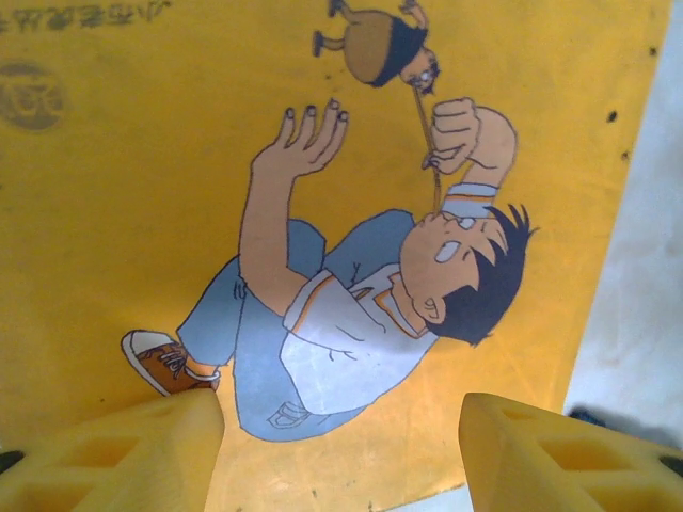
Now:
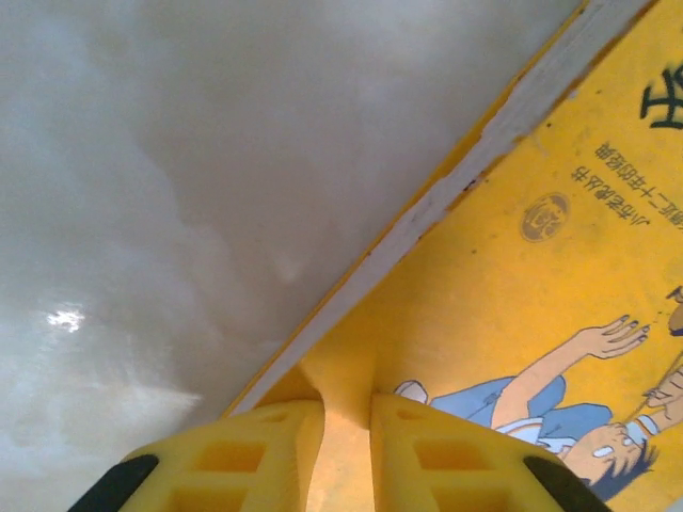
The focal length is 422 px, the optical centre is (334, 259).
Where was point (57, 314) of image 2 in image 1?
out of view
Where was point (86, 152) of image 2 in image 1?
out of view
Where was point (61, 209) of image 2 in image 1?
out of view
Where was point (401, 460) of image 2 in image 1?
on the gripper
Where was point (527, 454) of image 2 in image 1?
on the gripper
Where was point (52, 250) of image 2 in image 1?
out of view
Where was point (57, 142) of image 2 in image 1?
out of view
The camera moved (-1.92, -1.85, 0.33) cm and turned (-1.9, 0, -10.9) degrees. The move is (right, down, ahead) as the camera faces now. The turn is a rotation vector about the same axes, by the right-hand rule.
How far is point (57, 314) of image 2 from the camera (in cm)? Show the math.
In image 1: out of view, so can't triangulate
Depth by eye ≈ 7.8 cm
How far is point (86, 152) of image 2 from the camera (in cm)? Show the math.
In image 1: out of view, so can't triangulate
Depth by eye ≈ 6.8 cm
